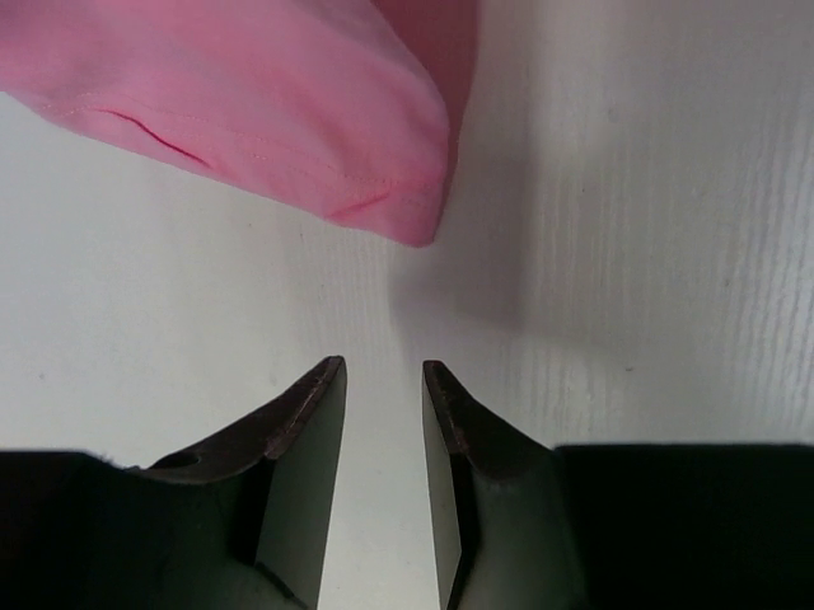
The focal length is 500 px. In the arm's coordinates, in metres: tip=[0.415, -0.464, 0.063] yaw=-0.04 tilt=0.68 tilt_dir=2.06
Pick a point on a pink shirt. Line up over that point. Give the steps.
Pink shirt: pixel (304, 113)
Going straight down, the gripper lands at: (420, 336)
Error right in the picture ≈ -0.034 m
Error up in the picture ≈ 0.074 m
Picture right, in the arm's axes = (cos(yaw), sin(yaw)) = (cos(-0.04), sin(-0.04)) = (0.999, -0.040)
Picture up, in the arm's axes = (-sin(yaw), cos(yaw)) = (0.040, 0.999)
Move = error right × picture right + error up × picture up = -0.034 × (0.999, -0.040) + 0.074 × (0.040, 0.999) = (-0.031, 0.075) m
Goal = tip + move = (0.415, -0.464) + (-0.031, 0.075) = (0.384, -0.389) m
Distance to move = √((-0.031)² + 0.075²) = 0.081 m
Lined up to begin with (within 0.02 m)? 0.081 ≥ 0.02, so no
